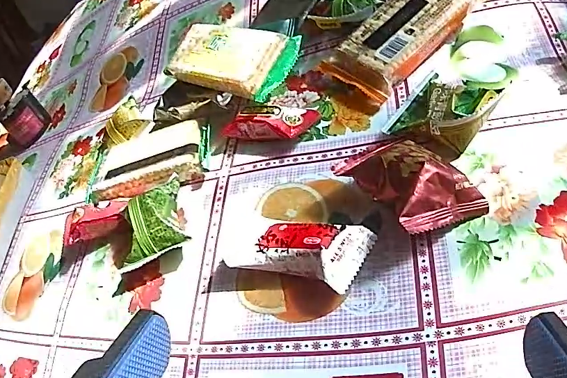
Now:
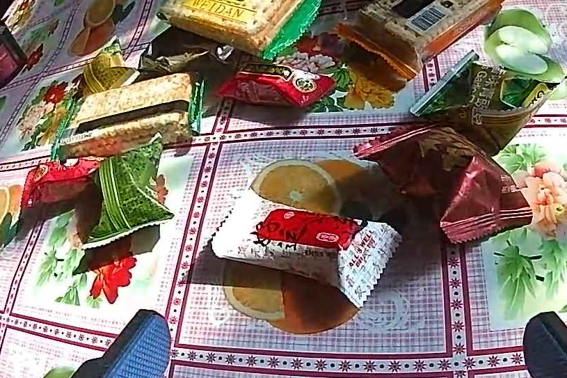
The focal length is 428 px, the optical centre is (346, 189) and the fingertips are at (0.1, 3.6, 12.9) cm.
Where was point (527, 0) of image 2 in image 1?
[486, 14]
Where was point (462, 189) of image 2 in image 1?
[416, 190]
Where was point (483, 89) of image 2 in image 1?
[438, 103]
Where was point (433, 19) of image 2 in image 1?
[398, 47]
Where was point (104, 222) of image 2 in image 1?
[135, 249]
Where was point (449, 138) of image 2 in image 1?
[407, 149]
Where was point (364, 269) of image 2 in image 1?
[344, 263]
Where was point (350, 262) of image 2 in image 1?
[331, 258]
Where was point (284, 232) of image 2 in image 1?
[279, 241]
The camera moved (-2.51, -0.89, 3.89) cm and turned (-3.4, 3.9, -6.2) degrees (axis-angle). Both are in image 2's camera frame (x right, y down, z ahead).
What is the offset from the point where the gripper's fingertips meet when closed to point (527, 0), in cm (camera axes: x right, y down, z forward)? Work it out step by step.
Same point in image 1: (486, 14)
Lens distortion: too large to triangulate
Estimated depth ≈ 26.7 cm
Right of the camera ≈ 13.1 cm
Down from the camera ≈ -13.7 cm
Offset = (right, down, depth) − fingertips = (13.1, -13.7, 26.7) − (0.1, 3.6, 12.9) = (13.0, -17.3, 13.8) cm
Would closing now pinch that exact spot? no
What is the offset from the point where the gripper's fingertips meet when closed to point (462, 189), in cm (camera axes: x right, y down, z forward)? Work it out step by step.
Same point in image 1: (416, 190)
Lens distortion: small
Without the rotation = (416, 190) rotated by (3.4, -3.9, 6.2) degrees = (387, 171)
Parallax in x = 387 − 462 = -75 px
Pixels from centre = 387 − 346 = 41 px
Depth = (focal length × move right − pixels from centre × move ahead) ÷ parallax = (428 × (-2.51) − 41 × 3.89) ÷ (-75) = (-1074.28 − 159.49) ÷ (-75) = -1233.77 ÷ (-75) = 16.5 cm
Right of the camera = (x − centre x) × depth ÷ focal length = (462 − 346) × 16.5 ÷ 428 = 4.5 cm
Down from the camera = (y − centre y) × depth ÷ focal length = (189 − 189) × 16.5 ÷ 428 = 0.0 cm
Offset = (right, down, depth) − fingertips = (4.5, 0.0, 16.5) − (0.1, 3.6, 12.9) = (4.4, -3.6, 3.6) cm
Would closing now pinch that exact spot? no
